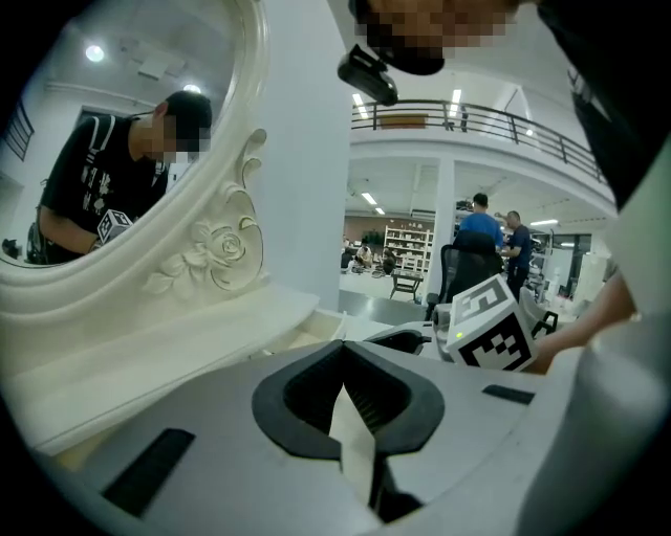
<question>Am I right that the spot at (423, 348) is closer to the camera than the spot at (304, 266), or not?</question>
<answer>Yep.</answer>
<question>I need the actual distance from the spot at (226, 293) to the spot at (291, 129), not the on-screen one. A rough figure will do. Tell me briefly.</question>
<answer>Close to 393 millimeters.</answer>
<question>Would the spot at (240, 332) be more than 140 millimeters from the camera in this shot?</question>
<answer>Yep.</answer>
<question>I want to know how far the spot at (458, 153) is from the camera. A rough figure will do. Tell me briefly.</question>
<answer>Close to 1705 millimeters.</answer>
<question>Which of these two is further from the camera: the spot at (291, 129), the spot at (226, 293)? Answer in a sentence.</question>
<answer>It would be the spot at (291, 129).</answer>
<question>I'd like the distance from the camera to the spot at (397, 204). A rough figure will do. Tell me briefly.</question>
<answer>Around 3948 millimeters.</answer>
